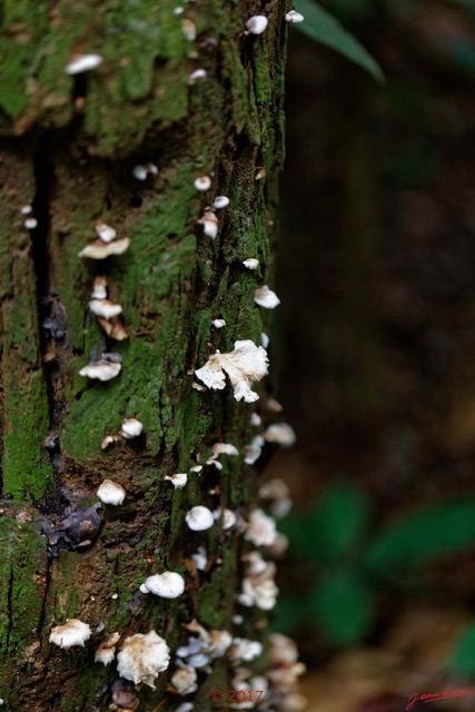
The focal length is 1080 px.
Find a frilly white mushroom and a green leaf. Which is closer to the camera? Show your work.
Frilly white mushroom: at (236, 369), depth ≈ 43.9 cm
Green leaf: at (342, 607), depth ≈ 77.0 cm
Depths: 43.9 < 77.0
Answer: frilly white mushroom
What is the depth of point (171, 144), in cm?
40.8
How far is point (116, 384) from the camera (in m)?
0.428
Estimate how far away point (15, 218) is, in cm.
40.9
